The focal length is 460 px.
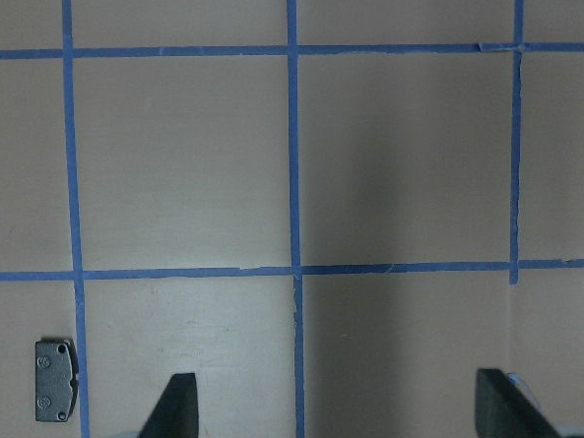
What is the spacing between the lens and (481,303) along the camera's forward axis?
510 mm

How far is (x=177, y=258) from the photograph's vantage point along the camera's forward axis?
50.4 centimetres

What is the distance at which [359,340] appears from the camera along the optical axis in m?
0.51

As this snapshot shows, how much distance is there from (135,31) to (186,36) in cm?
5.5

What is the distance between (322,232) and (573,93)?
316mm

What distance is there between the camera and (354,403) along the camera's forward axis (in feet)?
1.69

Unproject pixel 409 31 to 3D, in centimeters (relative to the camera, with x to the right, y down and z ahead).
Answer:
(12.7, -20.2, 49.1)

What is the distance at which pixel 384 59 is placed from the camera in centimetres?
49.3

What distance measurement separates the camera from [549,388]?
516 mm

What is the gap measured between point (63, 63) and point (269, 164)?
0.24m

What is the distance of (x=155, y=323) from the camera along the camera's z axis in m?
0.51

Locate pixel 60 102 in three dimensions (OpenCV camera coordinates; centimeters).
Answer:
(-24.9, -12.5, 49.3)

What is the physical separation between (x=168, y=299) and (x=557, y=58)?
50.3cm

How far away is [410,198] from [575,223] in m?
0.19

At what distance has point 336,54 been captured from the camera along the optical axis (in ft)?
1.61

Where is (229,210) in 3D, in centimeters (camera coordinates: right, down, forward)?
(-6.8, -1.0, 50.2)

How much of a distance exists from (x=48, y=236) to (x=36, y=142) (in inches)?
4.05

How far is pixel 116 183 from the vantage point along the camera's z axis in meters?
0.50
